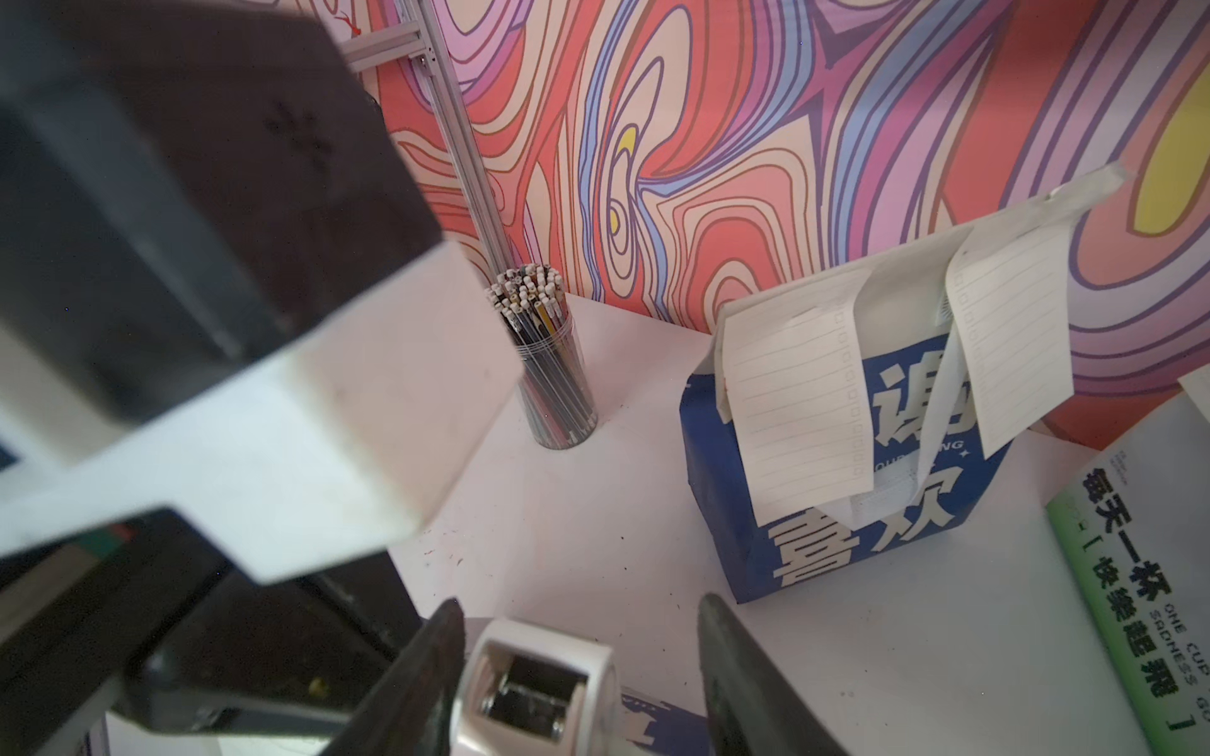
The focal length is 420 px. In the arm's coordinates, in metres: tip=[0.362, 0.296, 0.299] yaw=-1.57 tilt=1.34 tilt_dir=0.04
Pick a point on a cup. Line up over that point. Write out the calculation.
Cup: at (556, 392)
Going straight down, the gripper lands at: (587, 618)
Error right in the image ~ -0.067 m
Error up in the image ~ 0.296 m
Image right, in the arm's axes = (cos(yaw), sin(yaw)) = (cos(-1.57), sin(-1.57)) = (0.001, -1.000)
Image up, in the arm's axes = (-sin(yaw), cos(yaw)) = (1.000, 0.001)
Move = error right * image right + error up * image up = -0.067 * (0.001, -1.000) + 0.296 * (1.000, 0.001) = (0.296, 0.067) m
New position = tip + move = (0.362, 0.296) + (0.296, 0.067) = (0.658, 0.363) m
Length of the move = sqrt(0.296**2 + 0.067**2) = 0.303 m
Already lined up (within 0.02 m)? 0.303 >= 0.02, so no
